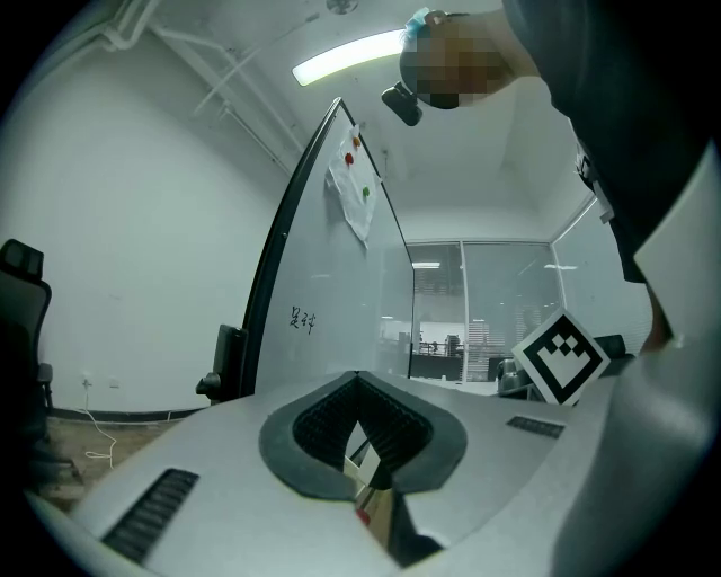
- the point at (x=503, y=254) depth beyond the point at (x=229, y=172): 0.25 m.
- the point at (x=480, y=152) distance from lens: 1.68 m.
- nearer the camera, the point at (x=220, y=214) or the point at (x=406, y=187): The point at (x=220, y=214).
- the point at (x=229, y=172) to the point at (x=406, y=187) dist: 2.36 m.
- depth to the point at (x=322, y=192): 0.23 m.
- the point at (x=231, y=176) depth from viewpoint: 1.40 m.
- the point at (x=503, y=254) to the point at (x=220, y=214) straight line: 3.11 m.
